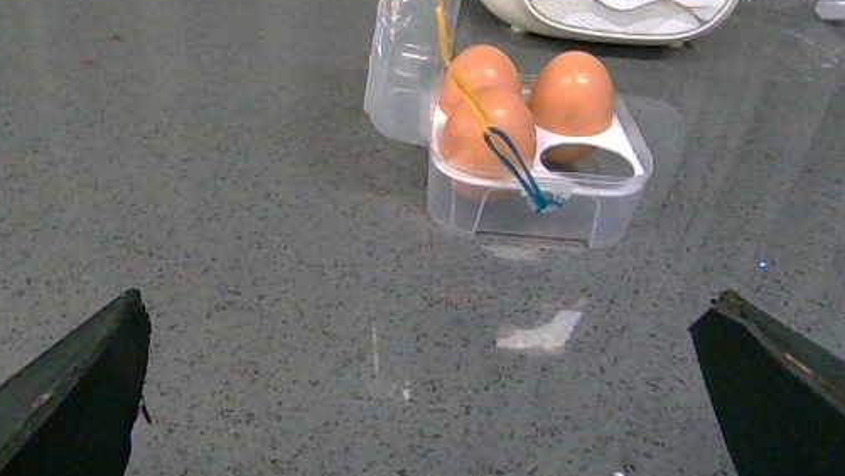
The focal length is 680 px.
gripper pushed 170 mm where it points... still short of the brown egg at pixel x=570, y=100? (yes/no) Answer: yes
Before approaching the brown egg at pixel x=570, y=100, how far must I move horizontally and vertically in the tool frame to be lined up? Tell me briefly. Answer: Shift 0.093 m right and 0.063 m down.
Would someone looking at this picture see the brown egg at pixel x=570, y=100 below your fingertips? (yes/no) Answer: No.
